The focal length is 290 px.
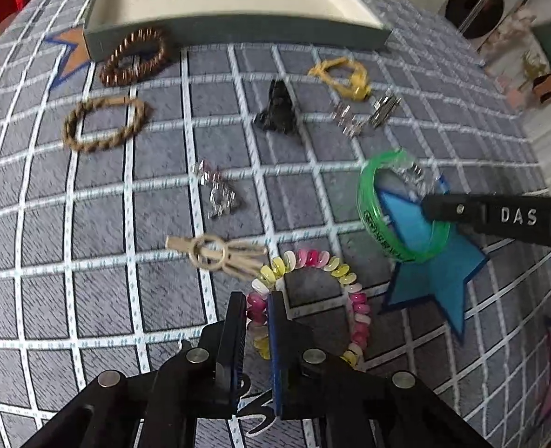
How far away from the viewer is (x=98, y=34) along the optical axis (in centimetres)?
13.7

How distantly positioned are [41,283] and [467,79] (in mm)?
475

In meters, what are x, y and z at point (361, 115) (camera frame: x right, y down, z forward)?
(0.065, -0.080, 0.195)

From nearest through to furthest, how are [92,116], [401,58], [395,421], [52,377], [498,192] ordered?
[395,421], [52,377], [92,116], [498,192], [401,58]

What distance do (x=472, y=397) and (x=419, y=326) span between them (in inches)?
3.42

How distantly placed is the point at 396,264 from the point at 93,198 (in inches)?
6.96

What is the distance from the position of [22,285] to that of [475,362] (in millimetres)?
293

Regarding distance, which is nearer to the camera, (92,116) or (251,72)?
(92,116)

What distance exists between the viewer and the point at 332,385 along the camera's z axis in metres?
0.065

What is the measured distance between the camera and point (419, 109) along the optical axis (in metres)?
0.220

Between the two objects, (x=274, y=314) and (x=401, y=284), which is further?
(x=401, y=284)

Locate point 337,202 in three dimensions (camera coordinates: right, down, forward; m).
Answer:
(0.036, -0.013, 0.165)

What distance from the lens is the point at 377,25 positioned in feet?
0.663

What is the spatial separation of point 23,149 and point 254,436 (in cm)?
21.5

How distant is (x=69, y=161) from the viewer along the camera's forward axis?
0.435 feet

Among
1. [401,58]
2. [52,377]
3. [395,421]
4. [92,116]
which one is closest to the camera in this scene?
[395,421]

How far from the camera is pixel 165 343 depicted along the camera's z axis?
118mm

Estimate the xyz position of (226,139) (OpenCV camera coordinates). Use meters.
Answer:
(-0.028, -0.050, 0.160)

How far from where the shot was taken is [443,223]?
0.169 m

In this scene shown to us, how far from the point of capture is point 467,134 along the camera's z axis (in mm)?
232

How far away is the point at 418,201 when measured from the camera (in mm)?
179

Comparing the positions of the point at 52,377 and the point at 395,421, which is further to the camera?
the point at 52,377

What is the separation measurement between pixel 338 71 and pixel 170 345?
0.743 ft
